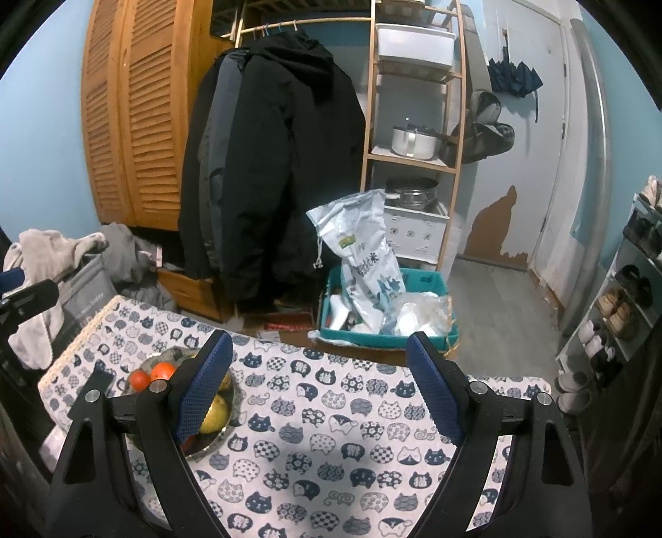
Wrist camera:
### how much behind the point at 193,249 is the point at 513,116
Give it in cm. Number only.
26.5

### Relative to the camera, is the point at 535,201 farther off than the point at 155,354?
yep

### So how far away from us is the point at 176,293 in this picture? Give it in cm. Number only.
100.3

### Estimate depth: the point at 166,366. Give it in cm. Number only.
40.0

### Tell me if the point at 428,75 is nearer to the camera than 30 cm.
nope

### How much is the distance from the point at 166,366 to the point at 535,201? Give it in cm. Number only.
201.1

